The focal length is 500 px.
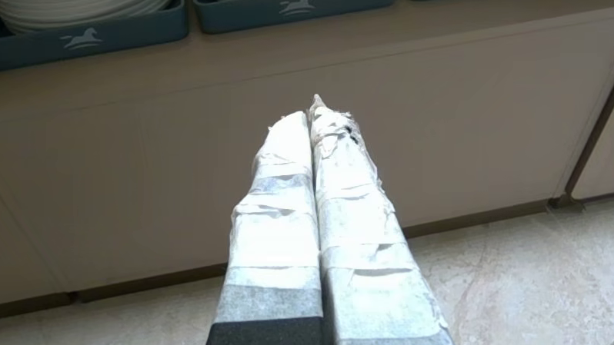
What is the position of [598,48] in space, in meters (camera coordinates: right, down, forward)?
(0.371, -0.160, 0.650)

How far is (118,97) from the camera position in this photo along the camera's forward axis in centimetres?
54.5

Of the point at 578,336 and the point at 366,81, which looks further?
the point at 578,336

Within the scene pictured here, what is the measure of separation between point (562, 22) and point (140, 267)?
0.674 metres

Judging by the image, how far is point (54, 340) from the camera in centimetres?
76.2

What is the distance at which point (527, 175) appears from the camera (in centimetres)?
80.2

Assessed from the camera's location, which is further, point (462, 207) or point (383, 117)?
point (462, 207)

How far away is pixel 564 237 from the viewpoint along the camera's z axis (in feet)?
2.836

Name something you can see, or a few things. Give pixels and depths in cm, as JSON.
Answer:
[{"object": "tiled floor", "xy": [545, 303], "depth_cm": 78.5}]

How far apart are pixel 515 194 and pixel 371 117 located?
0.332 meters

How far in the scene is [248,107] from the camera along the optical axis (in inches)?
23.40

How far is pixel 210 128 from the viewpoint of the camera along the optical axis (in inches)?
23.77

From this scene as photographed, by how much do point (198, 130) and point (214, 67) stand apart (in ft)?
0.273

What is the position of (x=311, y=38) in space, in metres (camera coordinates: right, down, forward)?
(0.004, -0.162, 0.595)

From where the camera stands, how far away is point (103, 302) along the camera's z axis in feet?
2.641

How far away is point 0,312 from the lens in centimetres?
77.2

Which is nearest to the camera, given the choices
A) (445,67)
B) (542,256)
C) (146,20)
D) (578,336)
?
(146,20)

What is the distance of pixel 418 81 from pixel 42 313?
2.272ft
